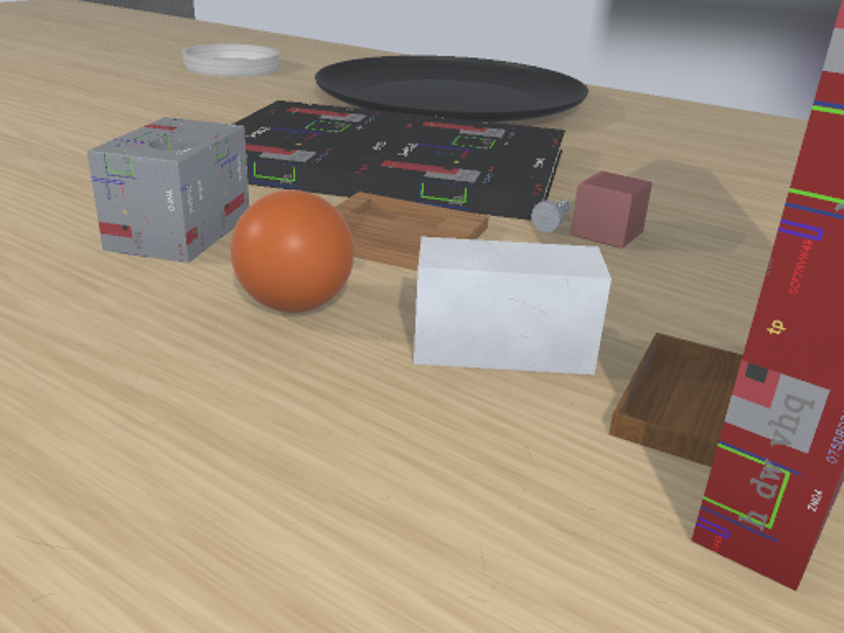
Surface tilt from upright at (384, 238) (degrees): 90
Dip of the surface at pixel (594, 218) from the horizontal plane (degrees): 90
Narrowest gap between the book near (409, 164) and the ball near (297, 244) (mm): 129
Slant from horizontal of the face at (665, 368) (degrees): 0
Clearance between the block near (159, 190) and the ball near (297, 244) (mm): 49
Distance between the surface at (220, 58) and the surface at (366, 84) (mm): 216
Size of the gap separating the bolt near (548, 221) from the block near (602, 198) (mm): 6
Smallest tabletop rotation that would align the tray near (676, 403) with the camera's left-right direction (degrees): 62
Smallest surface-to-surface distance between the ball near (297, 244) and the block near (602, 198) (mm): 157
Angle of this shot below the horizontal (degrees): 28
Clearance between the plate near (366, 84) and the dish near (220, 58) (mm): 83
